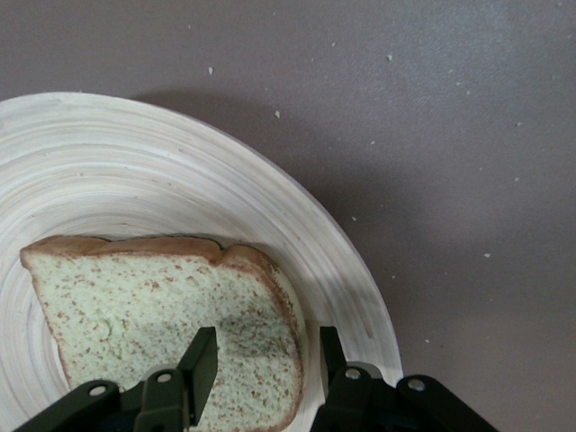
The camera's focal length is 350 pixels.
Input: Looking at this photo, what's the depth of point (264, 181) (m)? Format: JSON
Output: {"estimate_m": 0.141}
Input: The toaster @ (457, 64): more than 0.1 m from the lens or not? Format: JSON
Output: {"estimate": null}
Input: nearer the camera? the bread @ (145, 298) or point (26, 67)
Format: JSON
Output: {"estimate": "bread @ (145, 298)"}
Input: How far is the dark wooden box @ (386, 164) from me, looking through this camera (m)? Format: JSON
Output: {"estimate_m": null}
